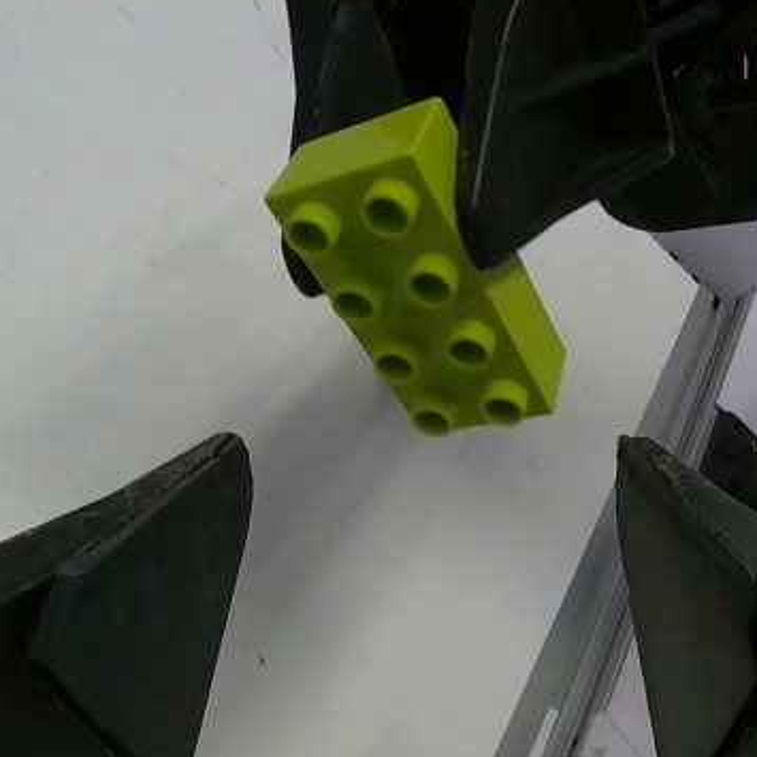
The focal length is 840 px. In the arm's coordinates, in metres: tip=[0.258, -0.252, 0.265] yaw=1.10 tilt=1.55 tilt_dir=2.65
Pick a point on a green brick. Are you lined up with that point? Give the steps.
Green brick: at (463, 342)
Where the gripper would land if it went straight down: (76, 742)
Error right in the image ≈ 0.002 m
Error up in the image ≈ 0.022 m
Image right, in the arm's axes = (cos(yaw), sin(yaw)) = (cos(1.10), sin(1.10)) = (0.454, 0.891)
Image up, in the arm's axes = (-sin(yaw), cos(yaw)) = (-0.891, 0.454)
Move = error right · image right + error up · image up = 0.002 · (0.454, 0.891) + 0.022 · (-0.891, 0.454) = (-0.019, 0.012) m
New position = tip + move = (0.258, -0.252) + (-0.019, 0.012) = (0.239, -0.240) m
Distance to move = √((-0.019)² + 0.012²) = 0.022 m
Lined up (within 0.02 m)? 0.022 ≥ 0.02, so no
